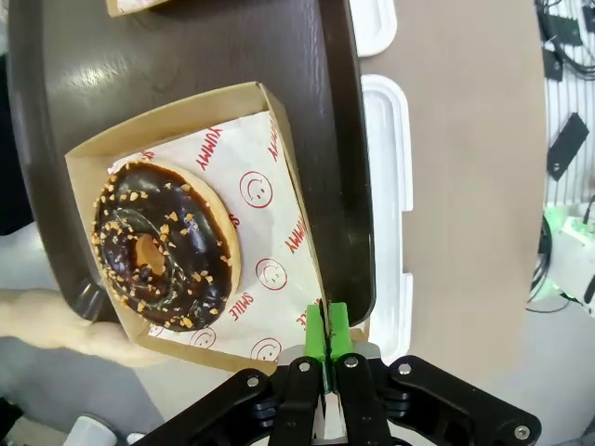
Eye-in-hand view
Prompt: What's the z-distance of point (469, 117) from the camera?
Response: Looking through the camera, point (469, 117) is about 40.6 cm away.

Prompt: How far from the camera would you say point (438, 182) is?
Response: The distance between the lens and point (438, 182) is 44.3 cm.

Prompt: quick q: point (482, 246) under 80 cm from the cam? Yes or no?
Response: yes

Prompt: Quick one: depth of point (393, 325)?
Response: Point (393, 325) sits 52.6 cm from the camera.

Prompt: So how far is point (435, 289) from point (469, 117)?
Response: Between point (435, 289) and point (469, 117), the distance is 27.2 cm.

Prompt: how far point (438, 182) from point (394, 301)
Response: Straight-line distance, point (438, 182) to point (394, 301): 19.5 cm.

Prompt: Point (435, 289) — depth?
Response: Point (435, 289) is at a depth of 50.8 cm.

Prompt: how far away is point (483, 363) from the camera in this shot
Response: The range from the camera to point (483, 363) is 57.1 cm.

